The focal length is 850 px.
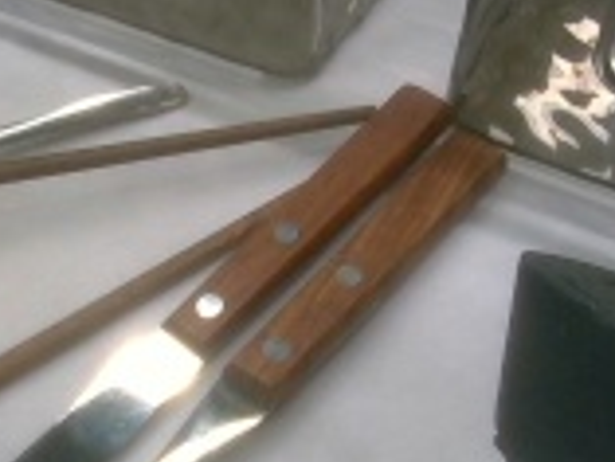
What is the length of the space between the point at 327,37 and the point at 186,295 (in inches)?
3.73

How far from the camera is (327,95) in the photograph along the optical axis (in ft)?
0.85

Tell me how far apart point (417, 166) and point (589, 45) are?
1.85 inches

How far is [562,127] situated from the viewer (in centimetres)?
22.4

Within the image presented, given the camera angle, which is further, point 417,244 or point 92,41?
point 92,41

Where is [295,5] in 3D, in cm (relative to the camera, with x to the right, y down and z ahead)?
(-0.4, -6.2, 24.0)

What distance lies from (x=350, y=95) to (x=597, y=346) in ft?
0.58

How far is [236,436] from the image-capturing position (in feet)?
0.59

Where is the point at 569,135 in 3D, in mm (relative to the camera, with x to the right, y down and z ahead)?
(62, -23, 225)

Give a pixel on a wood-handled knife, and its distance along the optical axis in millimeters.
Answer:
(233, 295), 196 millimeters

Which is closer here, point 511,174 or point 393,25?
point 511,174

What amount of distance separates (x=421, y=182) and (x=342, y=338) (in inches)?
1.93

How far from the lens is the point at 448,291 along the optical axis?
212 millimetres

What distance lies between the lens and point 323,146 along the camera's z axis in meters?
0.24

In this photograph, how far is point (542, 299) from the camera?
0.10 m

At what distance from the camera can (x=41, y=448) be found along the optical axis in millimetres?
175

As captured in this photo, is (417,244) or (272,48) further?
(272,48)

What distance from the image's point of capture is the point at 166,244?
0.711 feet
